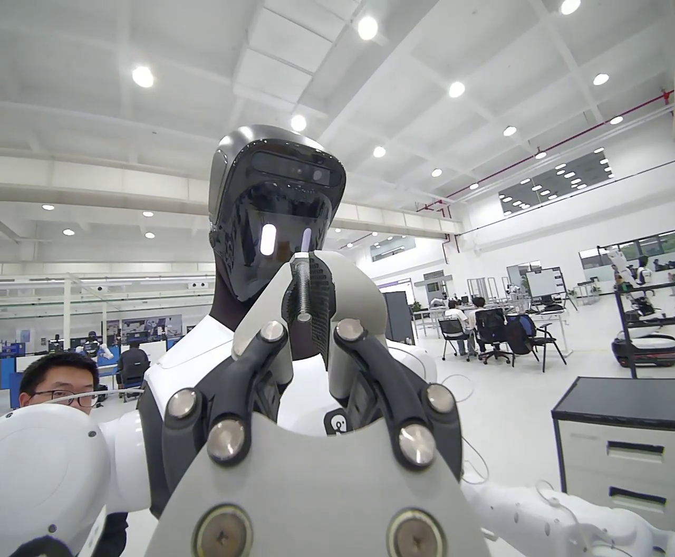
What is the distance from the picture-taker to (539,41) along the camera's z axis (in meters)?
3.102

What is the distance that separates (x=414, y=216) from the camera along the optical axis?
705.3 centimetres

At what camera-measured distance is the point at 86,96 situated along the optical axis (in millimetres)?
3117

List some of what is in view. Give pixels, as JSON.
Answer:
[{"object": "threaded metal bolt", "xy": [302, 288]}]

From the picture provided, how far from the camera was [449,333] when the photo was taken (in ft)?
15.001

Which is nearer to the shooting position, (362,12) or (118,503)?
(118,503)

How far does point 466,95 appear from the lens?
393.2 centimetres

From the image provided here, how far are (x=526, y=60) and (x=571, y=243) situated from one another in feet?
13.725

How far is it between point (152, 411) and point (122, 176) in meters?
5.308

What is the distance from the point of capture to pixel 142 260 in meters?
6.069

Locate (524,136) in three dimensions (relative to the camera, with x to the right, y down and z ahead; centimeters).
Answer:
(415.2, -277.4, 491.9)

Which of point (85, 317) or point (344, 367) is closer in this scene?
point (344, 367)

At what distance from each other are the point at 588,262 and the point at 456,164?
365.2 centimetres

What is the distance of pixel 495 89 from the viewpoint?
3846 mm

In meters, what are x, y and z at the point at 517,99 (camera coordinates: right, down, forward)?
(3.342, -2.949, 4.049)

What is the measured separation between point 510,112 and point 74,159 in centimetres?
755.2

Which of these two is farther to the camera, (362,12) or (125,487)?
(362,12)

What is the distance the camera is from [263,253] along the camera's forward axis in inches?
12.61
